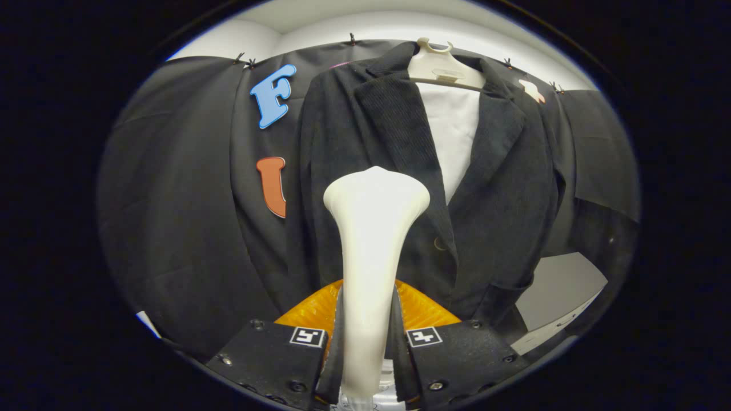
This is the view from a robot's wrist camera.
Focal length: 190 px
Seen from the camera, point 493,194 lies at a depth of 20 centimeters.
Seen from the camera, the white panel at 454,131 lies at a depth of 19 centimeters.
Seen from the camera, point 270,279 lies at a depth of 85 centimeters.
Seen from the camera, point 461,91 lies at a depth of 18 centimeters.
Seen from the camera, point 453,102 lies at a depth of 18 centimeters.
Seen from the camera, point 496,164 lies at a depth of 18 centimeters.
